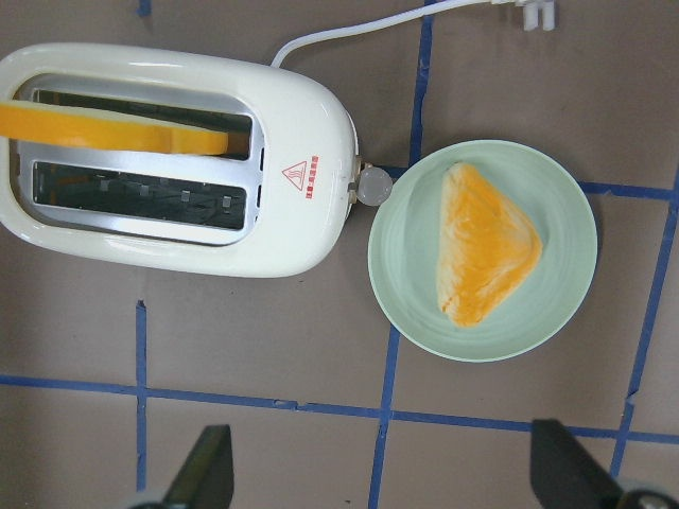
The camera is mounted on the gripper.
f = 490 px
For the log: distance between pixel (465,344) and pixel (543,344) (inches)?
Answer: 3.1
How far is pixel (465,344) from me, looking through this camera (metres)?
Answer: 0.454
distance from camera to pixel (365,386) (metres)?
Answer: 0.482
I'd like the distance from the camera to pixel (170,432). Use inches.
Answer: 19.7
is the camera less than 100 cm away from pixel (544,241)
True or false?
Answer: True
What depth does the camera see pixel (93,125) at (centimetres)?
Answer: 21.7
